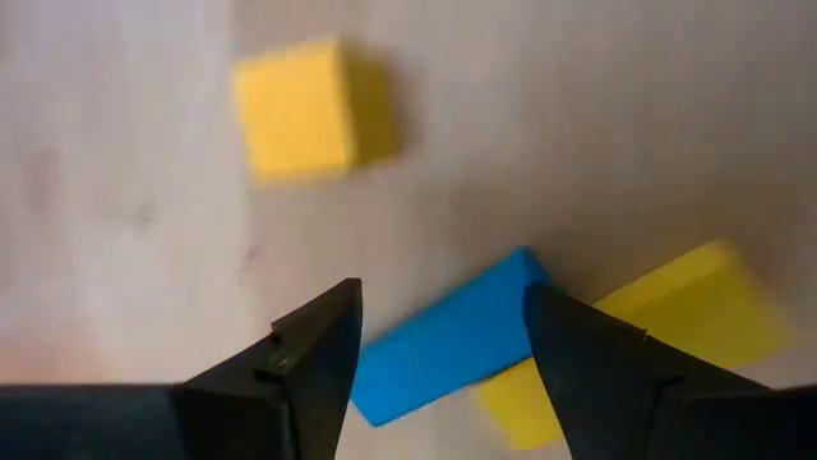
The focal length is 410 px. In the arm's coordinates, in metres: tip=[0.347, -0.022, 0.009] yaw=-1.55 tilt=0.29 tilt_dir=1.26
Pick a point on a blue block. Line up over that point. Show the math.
Blue block: pixel (446, 344)
Where the gripper would land: (454, 297)
Gap right in the image ≈ -0.001 m
Gap up in the image ≈ -0.014 m
Image right, in the arm's axes = (cos(yaw), sin(yaw)) = (cos(-1.55), sin(-1.55)) = (0.021, -1.000)
Image up, in the arm's axes = (-sin(yaw), cos(yaw)) = (1.000, 0.021)
Move = gap right × image right + gap up × image up = -0.001 × (0.021, -1.000) + (-0.014) × (1.000, 0.021) = (-0.014, 0.001) m
Target = tip + move = (0.347, -0.022) + (-0.014, 0.001) = (0.333, -0.021) m
Length of the move = √((-0.014)² + 0.001²) = 0.014 m
Already lined up (within 0.02 m)? 0.014 < 0.02, so yes
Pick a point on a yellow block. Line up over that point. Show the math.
Yellow block: pixel (664, 318)
Where the gripper would land: (454, 297)
Gap right in the image ≈ 0.051 m
Gap up in the image ≈ 0.003 m
Image right, in the arm's axes = (cos(yaw), sin(yaw)) = (cos(-1.55), sin(-1.55)) = (0.021, -1.000)
Image up, in the arm's axes = (-sin(yaw), cos(yaw)) = (1.000, 0.021)
Move = gap right × image right + gap up × image up = 0.051 × (0.021, -1.000) + 0.003 × (1.000, 0.021) = (0.004, -0.051) m
Target = tip + move = (0.347, -0.022) + (0.004, -0.051) = (0.351, -0.073) m
Length of the move = √(0.004² + (-0.051)²) = 0.051 m
Already lined up (within 0.02 m)? 0.051 ≥ 0.02, so no
